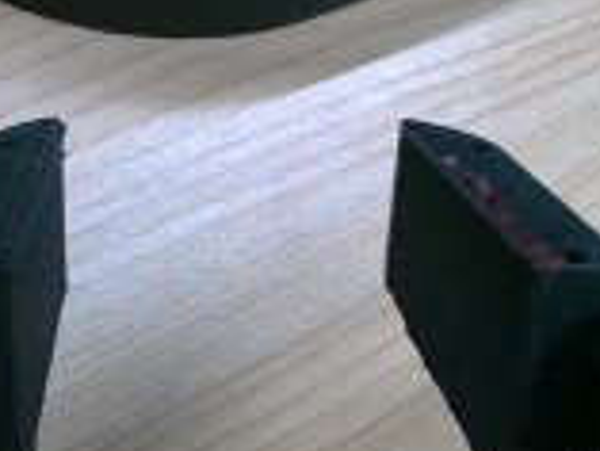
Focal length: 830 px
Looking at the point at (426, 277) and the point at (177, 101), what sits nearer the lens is the point at (426, 277).
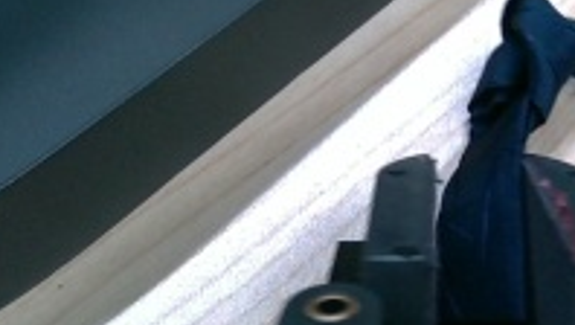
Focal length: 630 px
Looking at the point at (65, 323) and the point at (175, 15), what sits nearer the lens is the point at (65, 323).
